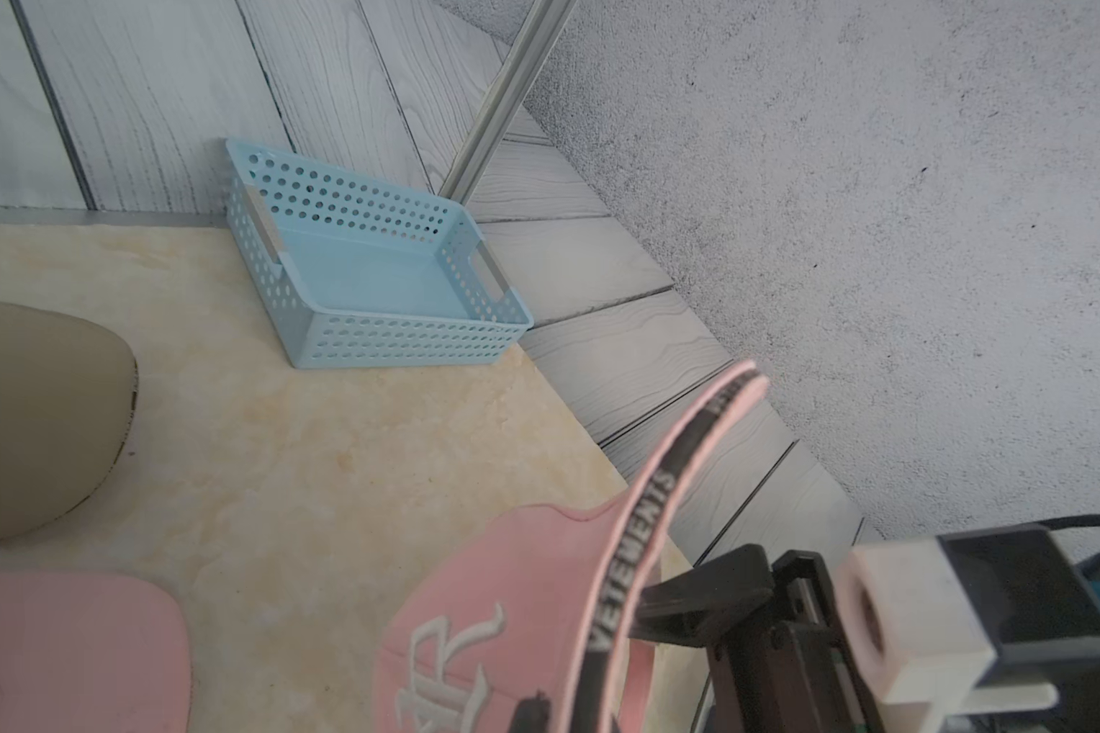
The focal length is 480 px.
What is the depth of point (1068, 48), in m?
0.423
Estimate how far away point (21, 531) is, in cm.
27.3
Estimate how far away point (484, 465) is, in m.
0.541
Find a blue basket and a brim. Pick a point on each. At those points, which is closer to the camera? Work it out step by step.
Blue basket: at (380, 282), depth ≈ 58.6 cm
Brim: at (82, 645), depth ≈ 26.8 cm
Comparison: 26.8 < 58.6
Closer: brim
